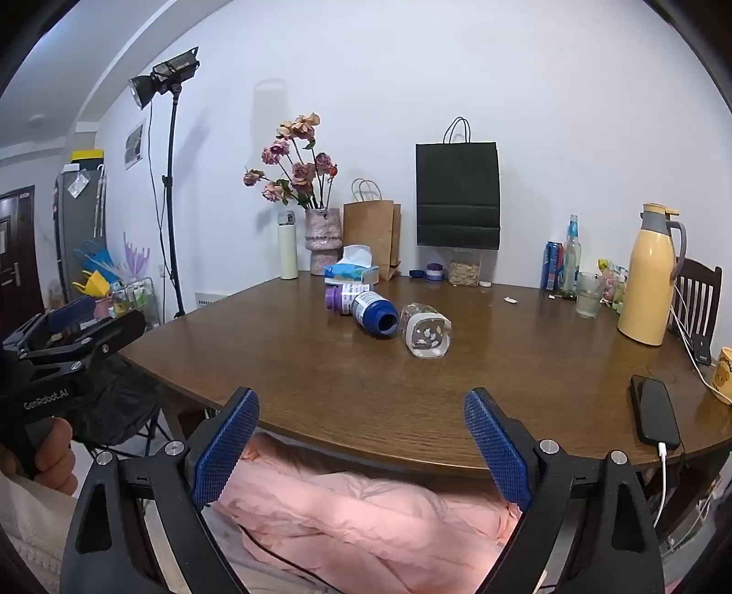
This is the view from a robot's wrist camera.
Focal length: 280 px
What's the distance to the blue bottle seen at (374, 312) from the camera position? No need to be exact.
About 47 cm.
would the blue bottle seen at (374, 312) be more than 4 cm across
Yes.
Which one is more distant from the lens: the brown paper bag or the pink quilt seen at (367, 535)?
The brown paper bag.
